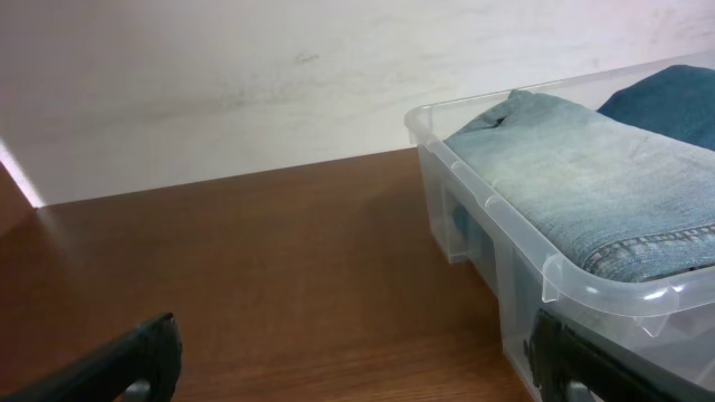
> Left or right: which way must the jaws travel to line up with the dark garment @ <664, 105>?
Right.
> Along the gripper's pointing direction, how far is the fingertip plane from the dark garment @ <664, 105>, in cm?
25.1 cm.
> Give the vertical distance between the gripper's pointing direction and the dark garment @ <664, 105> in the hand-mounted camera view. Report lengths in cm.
Up: 1.0 cm.
